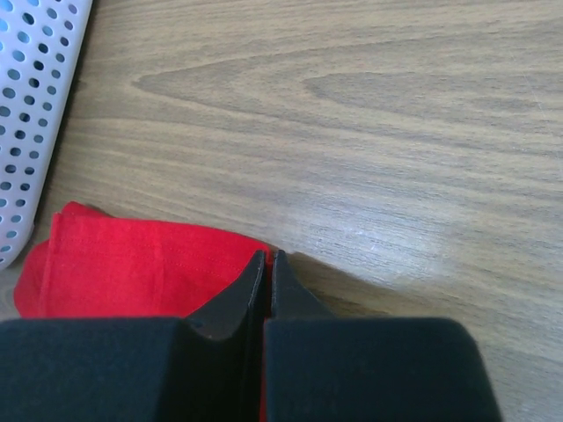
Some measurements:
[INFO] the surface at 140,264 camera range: 0.178 meters
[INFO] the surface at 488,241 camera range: 0.118 meters
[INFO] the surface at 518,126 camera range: 0.117 meters
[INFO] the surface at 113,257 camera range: 0.186 meters
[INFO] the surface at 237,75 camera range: 0.178 meters
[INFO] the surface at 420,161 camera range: 0.131 meters
